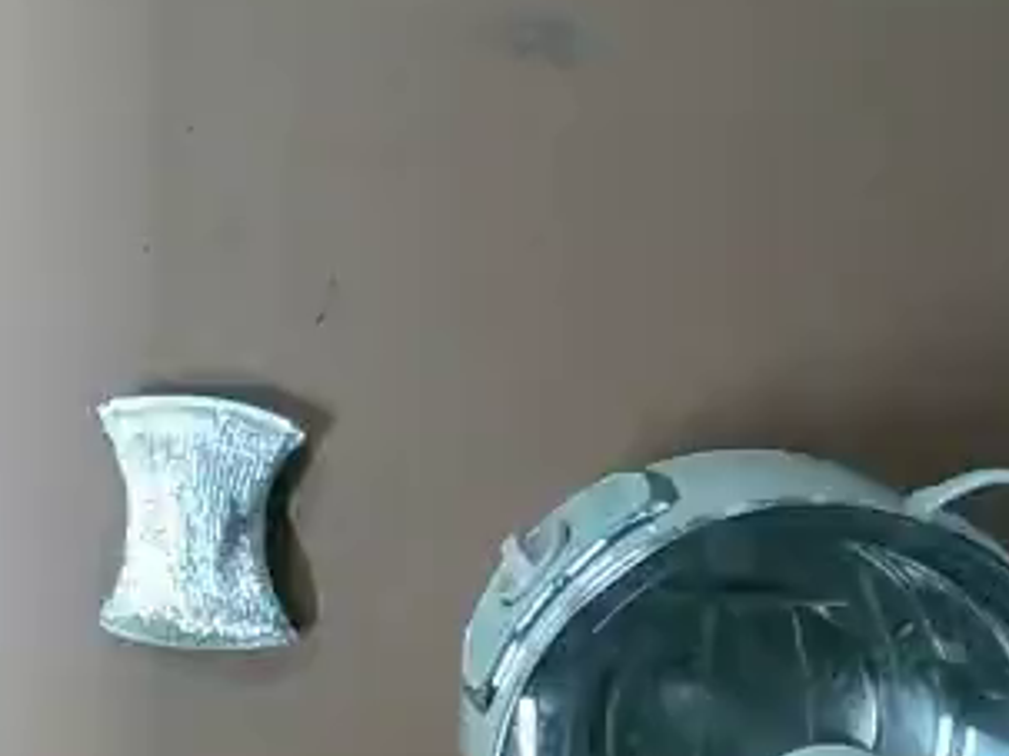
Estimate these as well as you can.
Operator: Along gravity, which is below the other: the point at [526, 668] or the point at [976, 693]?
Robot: The point at [976, 693] is lower.
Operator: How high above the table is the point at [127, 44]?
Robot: It's 0.0 inches up.
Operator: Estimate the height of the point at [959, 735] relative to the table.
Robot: It's 3.8 inches up.
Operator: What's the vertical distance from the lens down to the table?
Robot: The camera is at 23.8 inches.
